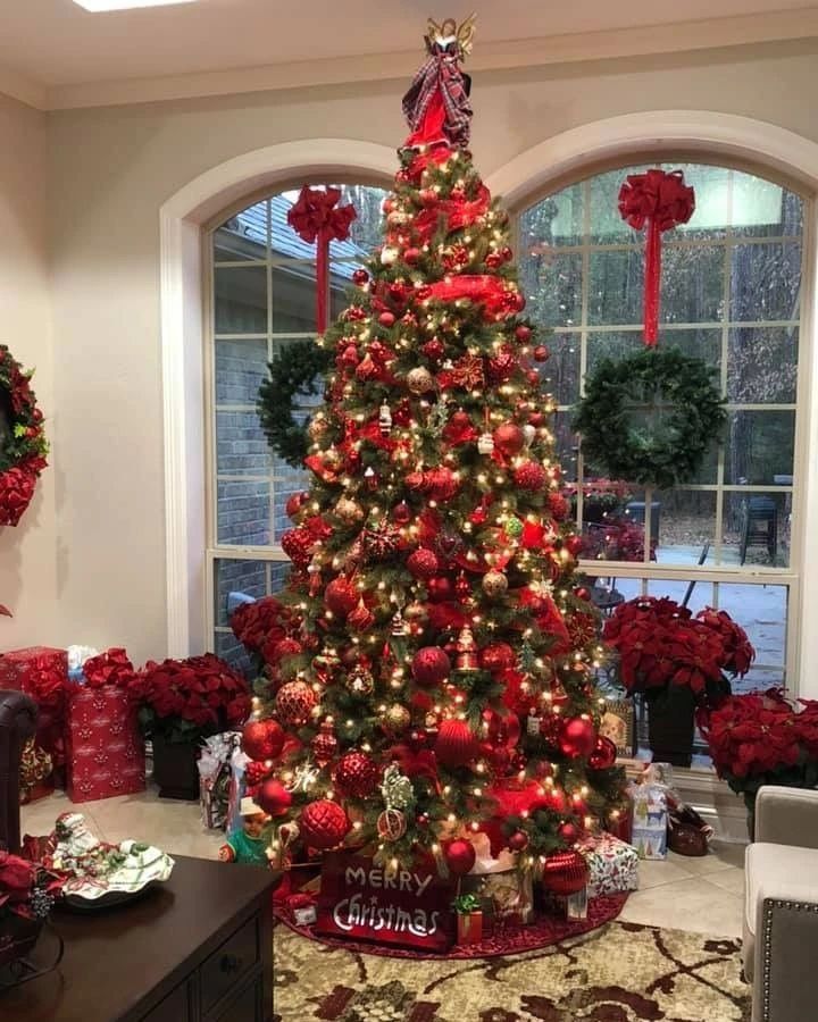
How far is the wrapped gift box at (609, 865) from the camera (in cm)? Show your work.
Opposite edges: (606, 832), (606, 896)
Real size ≈ 21.2 cm
Size in the image = 896 − 832 = 64 px
Focal length ≈ 980 px
Distance = focal length × real size / size in the image = 980 × 21.2 / 64 = 324.6 cm
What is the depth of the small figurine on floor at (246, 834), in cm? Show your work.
Opposite edges: (244, 796), (244, 864)
Real size ≈ 22.1 cm
Size in the image = 864 − 796 = 68 px
Distance = focal length × real size / size in the image = 980 × 22.1 / 68 = 318.5 cm
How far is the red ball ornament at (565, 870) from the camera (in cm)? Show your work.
Opposite edges: (567, 850), (566, 897)
Real size ≈ 14.0 cm
Size in the image = √((567 − 566)² + (897 − 850)²) = 47 px
Distance = focal length × real size / size in the image = 980 × 14.0 / 47 = 291.9 cm
